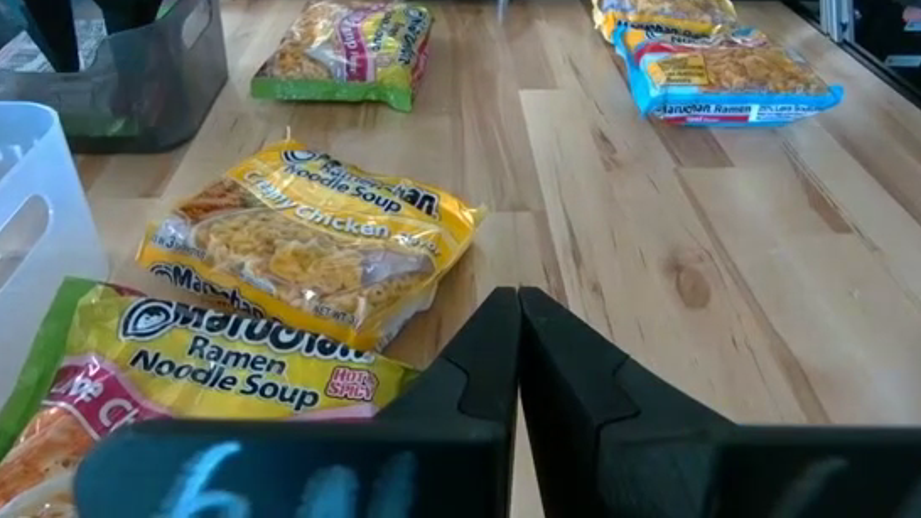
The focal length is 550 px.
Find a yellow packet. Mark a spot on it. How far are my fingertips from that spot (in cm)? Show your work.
Where the fingertips would meet: pixel (523, 314), depth ≈ 11.0 cm
Yellow packet: pixel (689, 14), depth ≈ 46.5 cm
Forward = object depth − fingertip depth = 46.5 − 11.0 = 35.5 cm
Right of the fingertips ≈ 17.5 cm
Down from the fingertips ≈ -19.4 cm
Straight-line distance = √(forward² + right² + down²) = √(35.5² + 17.5² + (-19.4)²) = 44.1 cm
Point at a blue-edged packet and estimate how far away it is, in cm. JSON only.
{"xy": [717, 80], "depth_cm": 37.4}
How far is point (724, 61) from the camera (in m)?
0.386
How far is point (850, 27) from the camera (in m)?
0.518
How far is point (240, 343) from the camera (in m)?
0.204
